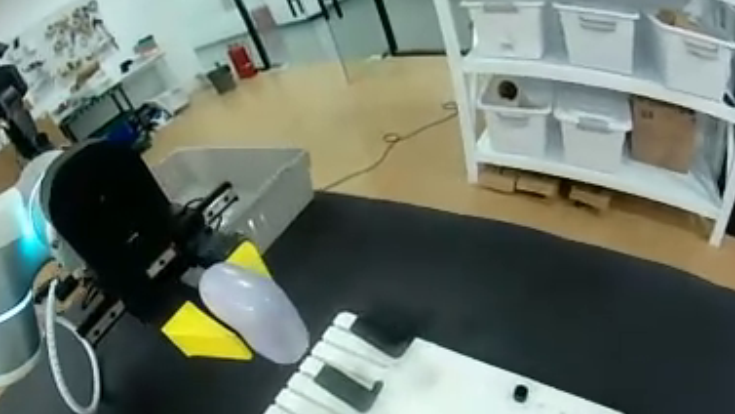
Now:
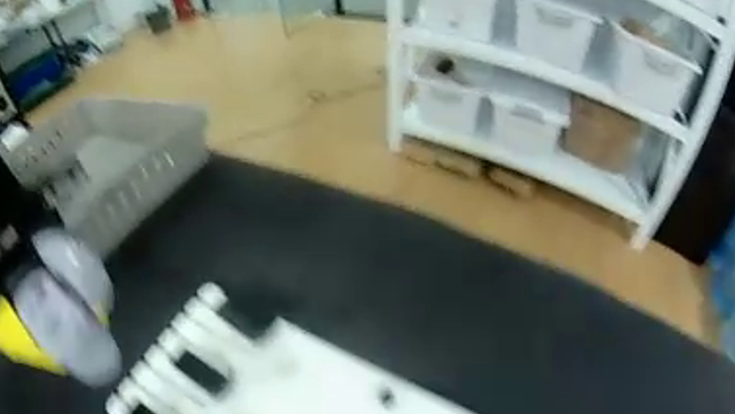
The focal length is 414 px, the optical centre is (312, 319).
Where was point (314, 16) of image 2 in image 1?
[372, 59]
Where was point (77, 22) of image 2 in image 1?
[142, 87]
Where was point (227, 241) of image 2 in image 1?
[349, 270]
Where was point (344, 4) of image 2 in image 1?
[397, 43]
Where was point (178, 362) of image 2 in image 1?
[320, 382]
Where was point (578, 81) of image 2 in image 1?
[631, 82]
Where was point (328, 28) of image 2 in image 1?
[388, 69]
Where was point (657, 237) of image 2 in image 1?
[730, 230]
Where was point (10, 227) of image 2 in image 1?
[172, 243]
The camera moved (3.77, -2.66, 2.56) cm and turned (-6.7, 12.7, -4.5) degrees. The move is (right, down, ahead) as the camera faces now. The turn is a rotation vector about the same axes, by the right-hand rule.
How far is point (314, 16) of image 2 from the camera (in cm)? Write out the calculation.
Same point in image 1: (372, 59)
Lens distortion: too large to triangulate
Depth ≈ 292.0 cm
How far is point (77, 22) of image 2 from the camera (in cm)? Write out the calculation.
Same point in image 1: (142, 87)
Lens distortion: too large to triangulate
Depth ≈ 285.6 cm
